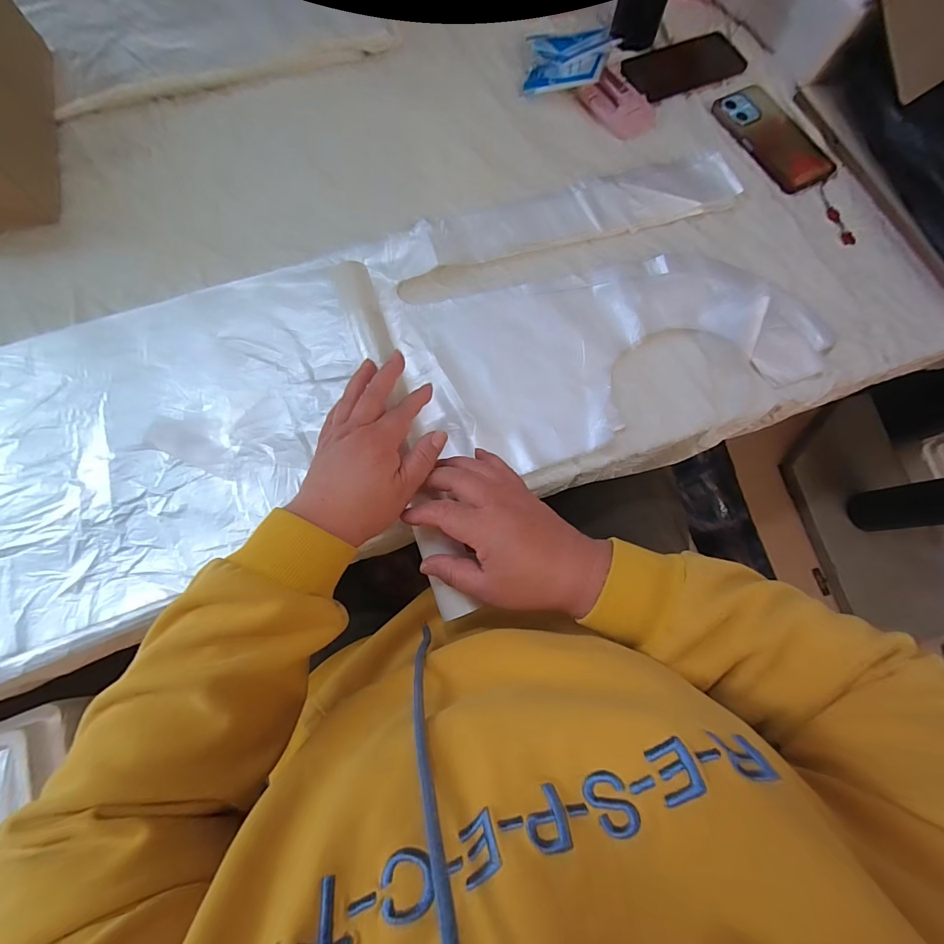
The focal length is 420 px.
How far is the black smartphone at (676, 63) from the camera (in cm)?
55.9
